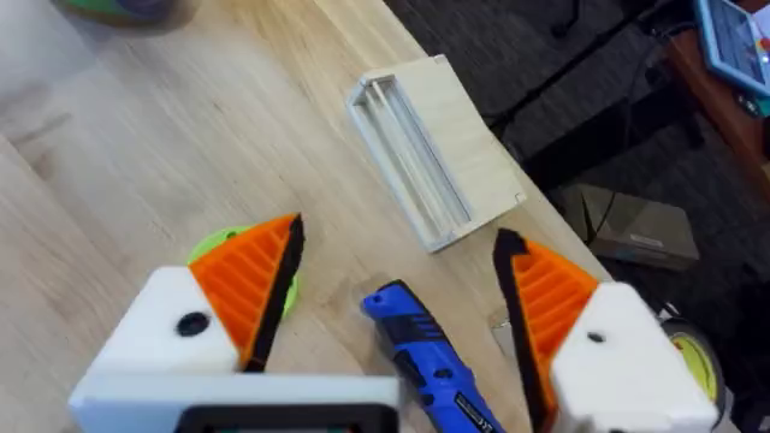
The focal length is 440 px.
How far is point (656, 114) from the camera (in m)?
1.236
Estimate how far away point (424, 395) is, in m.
0.373
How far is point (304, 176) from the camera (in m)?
0.422
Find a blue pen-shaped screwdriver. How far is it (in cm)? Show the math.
Pixel: (428, 360)
Opposite edges: (410, 380), (455, 351)
Size in the image = √((455 - 410)² + (380 - 351)²) = 54 px
Real size ≈ 4.7 cm
Distance from the camera = focal length · real size / size in the image = 440 · 4.7 / 54 = 38.3 cm
